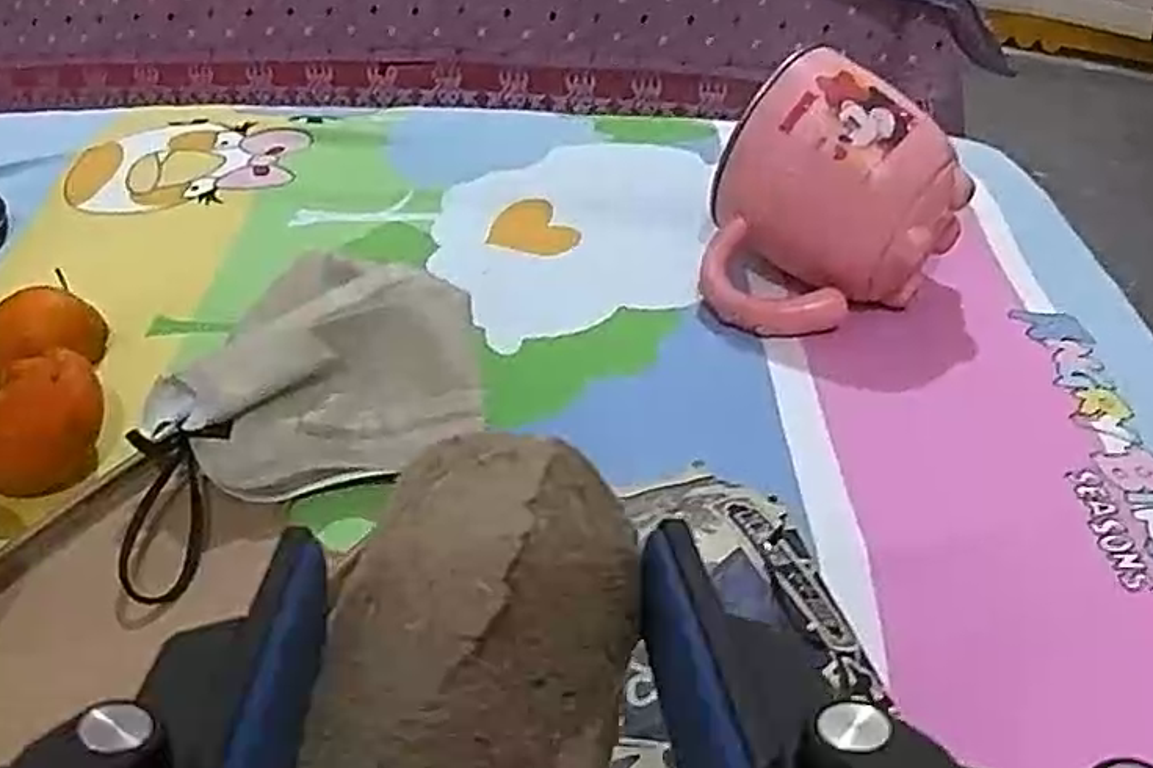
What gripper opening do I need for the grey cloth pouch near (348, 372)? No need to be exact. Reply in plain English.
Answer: Probably around 0.09 metres.
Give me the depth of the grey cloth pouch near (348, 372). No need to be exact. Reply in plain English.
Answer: It's 0.25 metres away.
